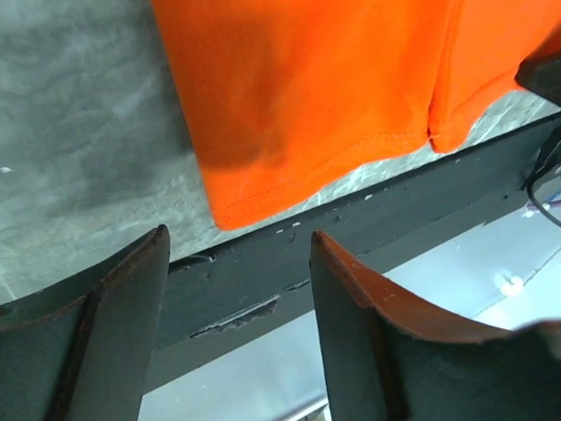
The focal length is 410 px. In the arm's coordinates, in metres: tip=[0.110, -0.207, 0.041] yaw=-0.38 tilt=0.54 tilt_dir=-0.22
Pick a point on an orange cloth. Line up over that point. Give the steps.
Orange cloth: at (313, 44)
Spot straight below the gripper: (204, 188)
Gap right in the picture: about 0.047 m
Gap up in the picture: about 0.050 m
Picture right, in the arm's axes = (cos(yaw), sin(yaw)) = (cos(-0.38), sin(-0.38)) = (0.929, -0.371)
Picture up, in the arm's axes = (-sin(yaw), cos(yaw)) = (0.371, 0.929)
Move = gap right * picture right + gap up * picture up = 0.047 * (0.929, -0.371) + 0.050 * (0.371, 0.929) = (0.062, 0.029) m
Goal = tip + move = (0.110, -0.207) + (0.062, 0.029) = (0.172, -0.178) m
Length of the move = sqrt(0.062^2 + 0.029^2) = 0.068 m
Already lined up (within 0.02 m)? 0.068 >= 0.02, so no
